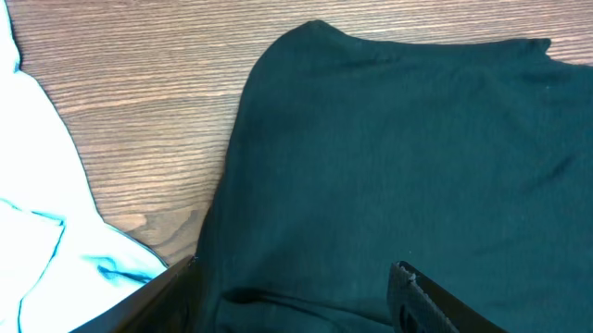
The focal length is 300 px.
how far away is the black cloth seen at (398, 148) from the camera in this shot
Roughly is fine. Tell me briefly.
I'd estimate 24 cm.
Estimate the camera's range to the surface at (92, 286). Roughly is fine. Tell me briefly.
Estimated at 22 cm.
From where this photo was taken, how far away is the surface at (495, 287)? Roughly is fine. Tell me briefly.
About 24 cm from the camera.
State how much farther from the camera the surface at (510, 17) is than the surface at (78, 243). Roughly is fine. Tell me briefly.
I'd say 4 cm.
